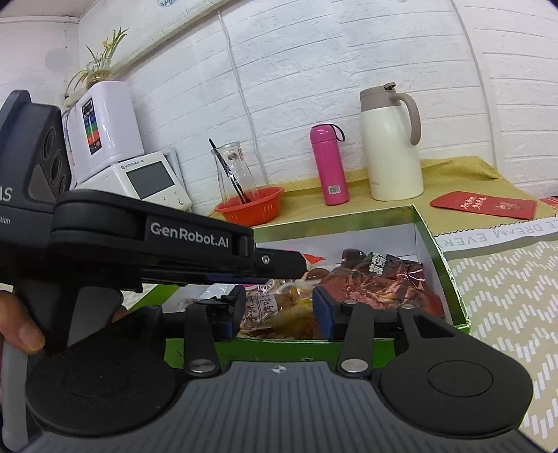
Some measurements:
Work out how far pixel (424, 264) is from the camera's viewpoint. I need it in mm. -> around 241 millimeters
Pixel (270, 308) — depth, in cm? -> around 19.4 centimeters
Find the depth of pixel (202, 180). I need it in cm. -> around 81.6 centimeters
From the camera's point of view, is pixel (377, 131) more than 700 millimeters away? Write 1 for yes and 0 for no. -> 0
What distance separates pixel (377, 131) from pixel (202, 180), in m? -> around 0.561 meters
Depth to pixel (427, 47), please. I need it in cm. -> around 47.2 centimeters
